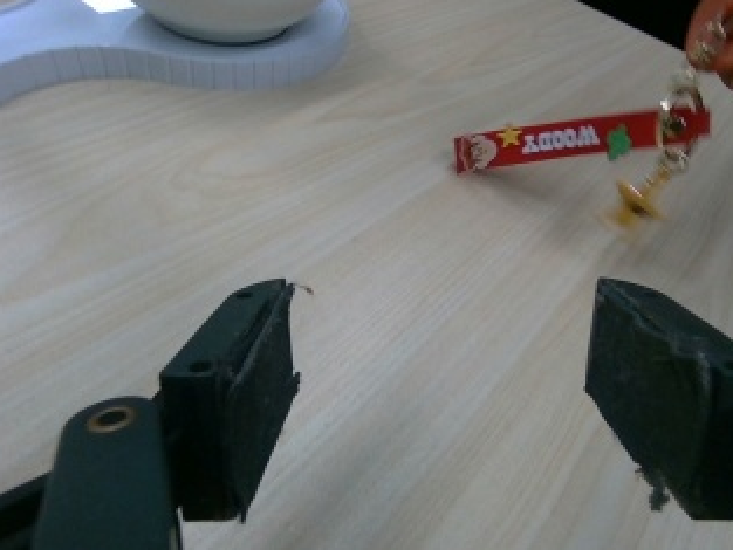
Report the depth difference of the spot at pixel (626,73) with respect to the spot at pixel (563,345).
19.0 centimetres

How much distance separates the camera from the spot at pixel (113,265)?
18.3 centimetres

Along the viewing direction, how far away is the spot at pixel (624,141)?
22.3 centimetres

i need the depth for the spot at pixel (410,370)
17.3 centimetres

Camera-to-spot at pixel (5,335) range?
15.9 centimetres

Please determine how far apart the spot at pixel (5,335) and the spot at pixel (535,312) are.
18.1 centimetres

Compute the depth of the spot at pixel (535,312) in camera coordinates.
20.0 centimetres

